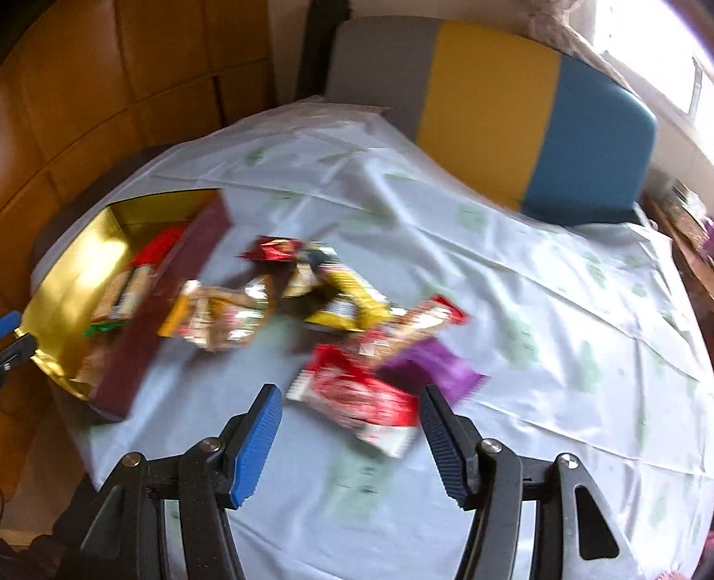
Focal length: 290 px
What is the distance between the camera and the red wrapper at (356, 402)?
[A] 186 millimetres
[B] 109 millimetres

A

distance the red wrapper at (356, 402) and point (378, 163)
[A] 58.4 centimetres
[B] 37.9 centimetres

B

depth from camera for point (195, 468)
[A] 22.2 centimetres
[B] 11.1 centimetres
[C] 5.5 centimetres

C

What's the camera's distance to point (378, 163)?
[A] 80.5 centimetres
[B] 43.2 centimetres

B

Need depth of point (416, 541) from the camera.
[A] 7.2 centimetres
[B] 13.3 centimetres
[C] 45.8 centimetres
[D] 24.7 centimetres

B

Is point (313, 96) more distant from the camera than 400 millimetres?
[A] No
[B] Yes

B

